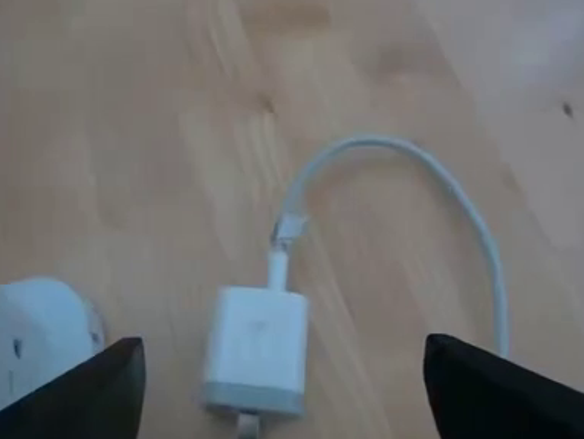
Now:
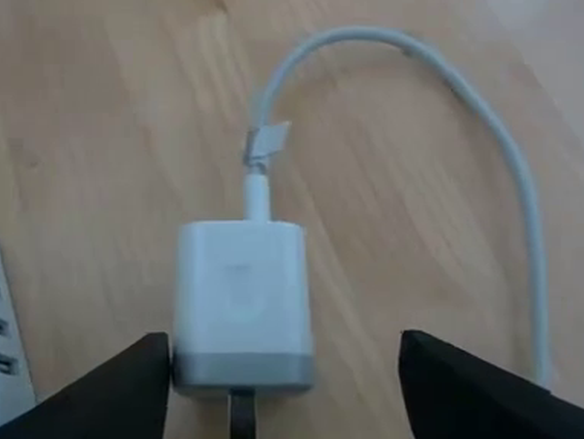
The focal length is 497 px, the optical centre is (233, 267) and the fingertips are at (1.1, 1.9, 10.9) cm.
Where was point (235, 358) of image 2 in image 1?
[246, 388]
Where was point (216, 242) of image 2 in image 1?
[243, 304]
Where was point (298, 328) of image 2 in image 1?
[296, 372]
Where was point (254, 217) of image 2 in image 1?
[273, 287]
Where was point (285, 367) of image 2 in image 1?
[283, 399]
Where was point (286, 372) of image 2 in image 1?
[283, 402]
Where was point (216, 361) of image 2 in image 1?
[232, 389]
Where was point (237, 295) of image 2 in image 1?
[253, 344]
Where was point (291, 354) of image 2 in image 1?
[288, 390]
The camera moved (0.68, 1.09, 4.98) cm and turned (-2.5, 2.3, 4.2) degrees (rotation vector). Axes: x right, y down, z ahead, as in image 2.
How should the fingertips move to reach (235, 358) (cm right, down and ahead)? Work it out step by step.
In image 1: (246, 388)
Lens distortion: small
With the camera's turn undone = (246, 388) rotated by (2.5, -2.3, -4.2) degrees = (234, 365)
Parallax in y = 365 − 358 = 7 px, too small to triangulate
Depth by eye ≈ 11.0 cm
Right of the camera = (x − centre x) × depth ÷ focal length = (235 − 233) × 11.0 ÷ 497 = 0.0 cm
Down from the camera = (y − centre y) × depth ÷ focal length = (358 − 267) × 11.0 ÷ 497 = 2.0 cm
From the fingertips = (right, down, depth) − fingertips = (0.0, 2.0, 11.0) − (1.1, 1.9, 10.9) = (-1.1, 0.1, 0.1) cm
Between the fingers? yes
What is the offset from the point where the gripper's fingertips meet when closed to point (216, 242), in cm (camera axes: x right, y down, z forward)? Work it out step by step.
In image 1: (243, 304)
Lens distortion: small
With the camera's turn undone = (243, 304) rotated by (2.5, -2.3, -4.2) degrees = (225, 282)
Parallax in y = 282 − 242 = 40 px
Pixels from centre = 282 − 267 = 15 px
Depth = (focal length × move down − pixels from centre × move ahead) ÷ parallax = (497 × 1.09 − 15 × 4.98) ÷ 40 = (541.73 − 74.7) ÷ 40 = 467.03 ÷ 40 = 11.7 cm
Right of the camera = (x − centre x) × depth ÷ focal length = (216 − 233) × 11.7 ÷ 497 = -0.4 cm
Down from the camera = (y − centre y) × depth ÷ focal length = (242 − 267) × 11.7 ÷ 497 = -0.6 cm
From the fingertips = (right, down, depth) − fingertips = (-0.4, -0.6, 11.7) − (1.1, 1.9, 10.9) = (-1.5, -2.5, 0.8) cm
Between the fingers? no
